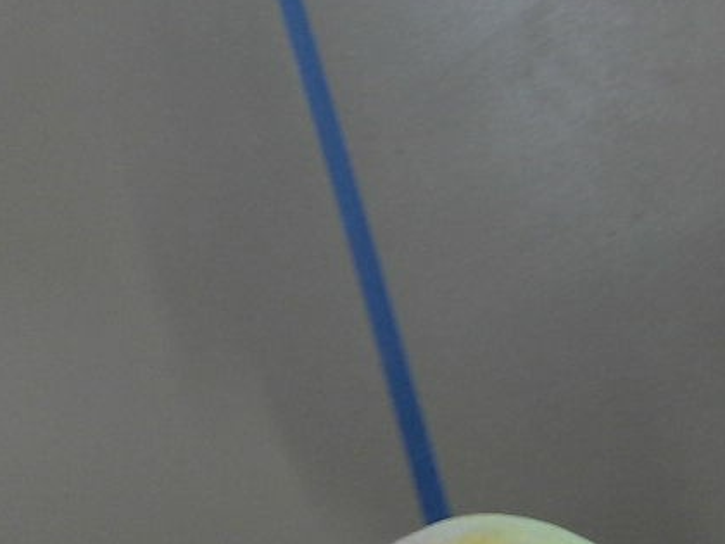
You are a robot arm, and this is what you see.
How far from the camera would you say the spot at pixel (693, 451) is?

Roughly 26.4cm.

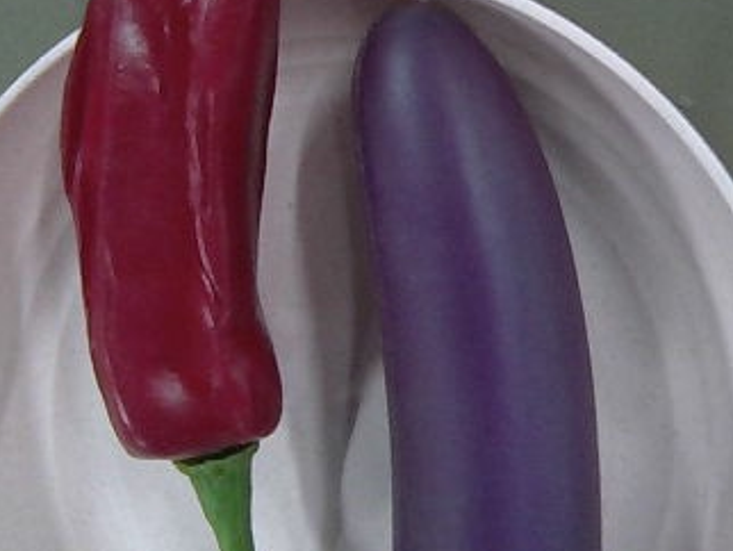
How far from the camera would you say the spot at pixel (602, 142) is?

Roughly 20.6cm.

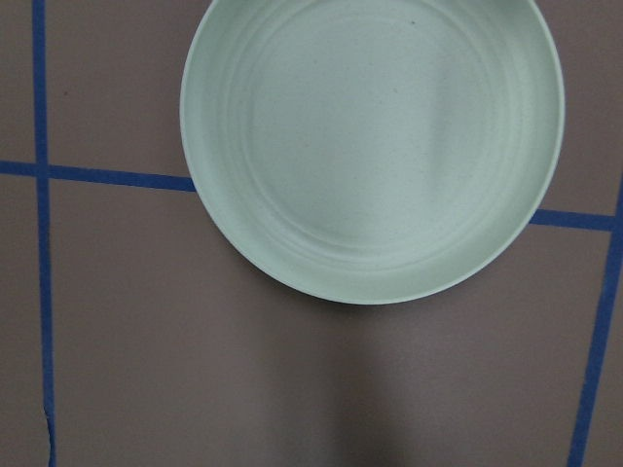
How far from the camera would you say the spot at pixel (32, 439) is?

Roughly 37.8cm.

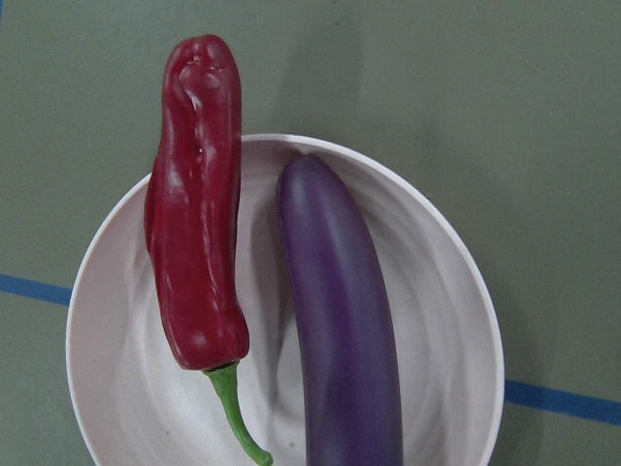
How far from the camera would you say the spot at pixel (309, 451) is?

Roughly 17.8cm.

